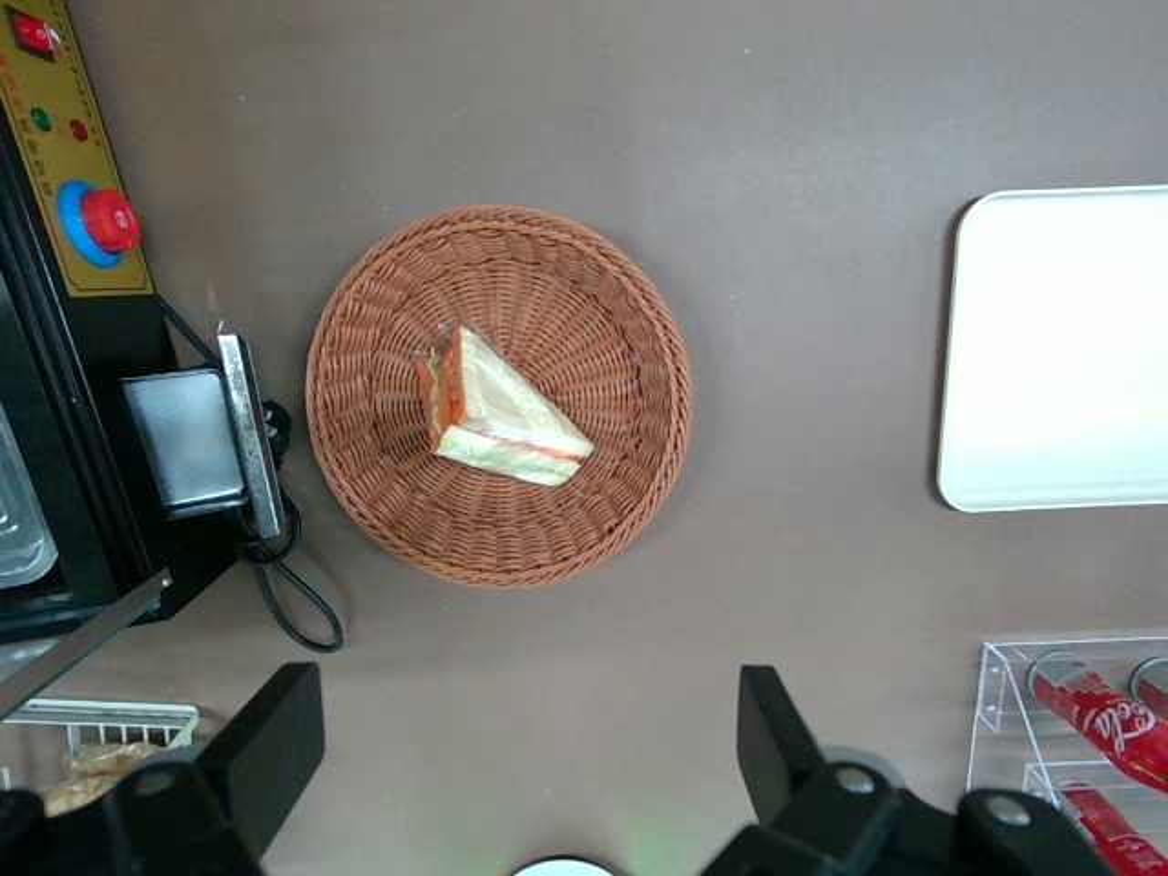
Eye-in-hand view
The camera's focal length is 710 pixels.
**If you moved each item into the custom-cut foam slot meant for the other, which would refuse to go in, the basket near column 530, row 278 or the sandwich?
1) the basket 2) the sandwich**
1

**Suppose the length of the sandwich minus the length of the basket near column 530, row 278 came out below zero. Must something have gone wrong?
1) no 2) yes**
1

